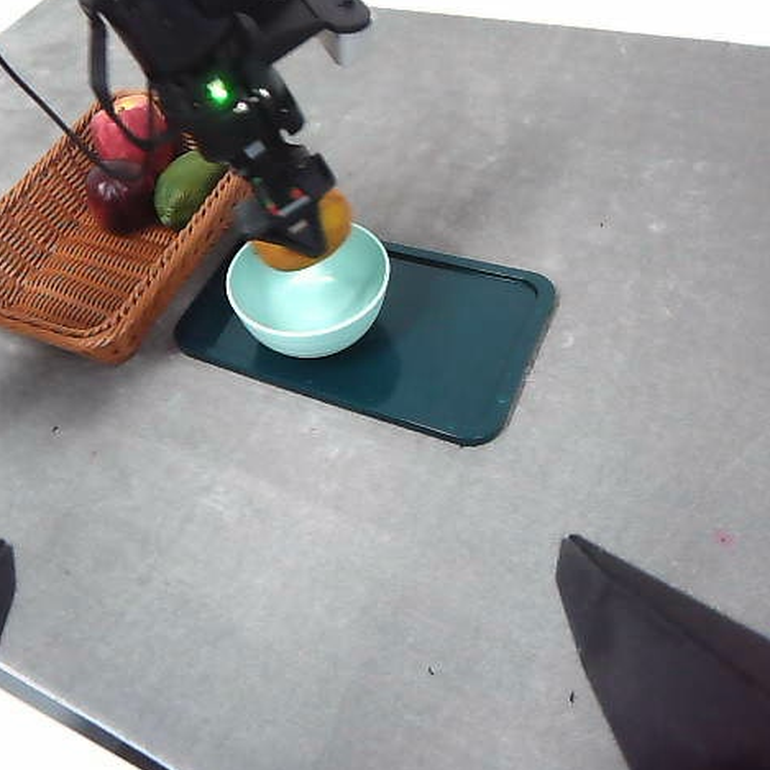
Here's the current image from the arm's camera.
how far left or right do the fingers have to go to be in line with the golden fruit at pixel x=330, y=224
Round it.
Right by 3 centimetres
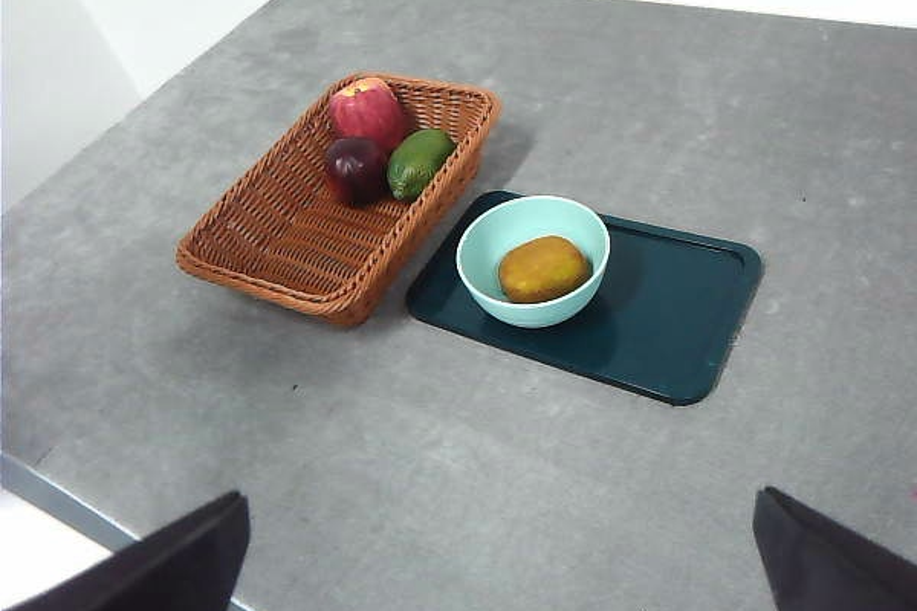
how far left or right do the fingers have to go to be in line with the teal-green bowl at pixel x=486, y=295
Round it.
Left by 1 centimetre
